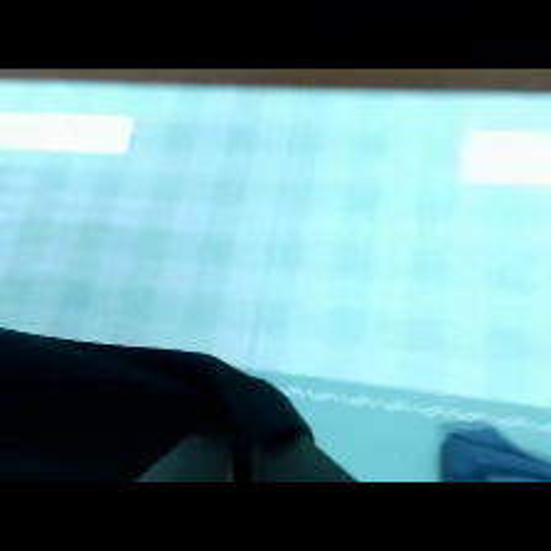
### Compute the depth of the spot at pixel (416, 355) in camera coordinates.
The camera sees the spot at pixel (416, 355) at a depth of 56.6 centimeters.

### What's the distance to the spot at pixel (227, 153) from the camera position?
The range from the camera to the spot at pixel (227, 153) is 68.0 centimeters.

### Work out how far the spot at pixel (377, 124) is from the camera's viewpoint.
From where the picture was taken, the spot at pixel (377, 124) is about 65.7 centimeters away.

### Out of the spot at pixel (352, 328) and the spot at pixel (94, 124), which one is the farther away?
Of the spot at pixel (352, 328) and the spot at pixel (94, 124), the more remote from the camera is the spot at pixel (94, 124).

